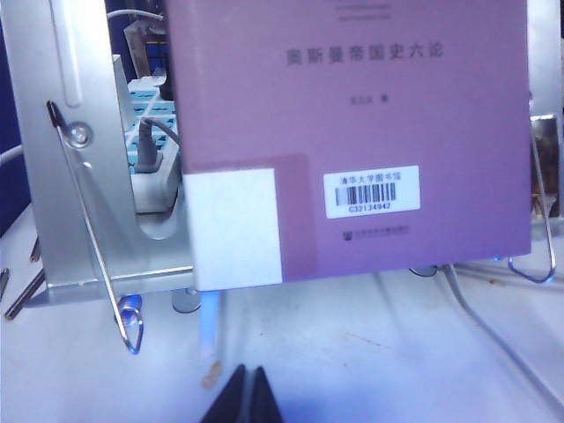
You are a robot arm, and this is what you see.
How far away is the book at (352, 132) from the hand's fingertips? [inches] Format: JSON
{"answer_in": 3.9}
